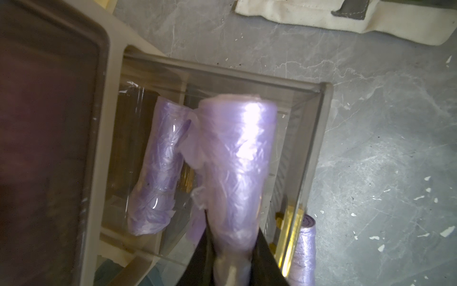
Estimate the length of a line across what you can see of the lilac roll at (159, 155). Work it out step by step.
True span: about 10.3 cm
Edges: (146, 233), (170, 100)
Span in pixels = sqrt((170 - 146)^2 + (233 - 100)^2) = 135 px
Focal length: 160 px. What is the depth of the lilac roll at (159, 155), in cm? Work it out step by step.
Depth = focal length * true span / span in pixels = 160 * 10.3 / 135 = 12.2 cm
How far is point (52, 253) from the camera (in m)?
0.080
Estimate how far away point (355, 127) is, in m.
0.202
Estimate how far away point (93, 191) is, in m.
0.091
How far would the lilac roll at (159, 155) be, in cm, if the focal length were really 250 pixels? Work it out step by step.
Depth = focal length * true span / span in pixels = 250 * 10.3 / 135 = 19.1 cm
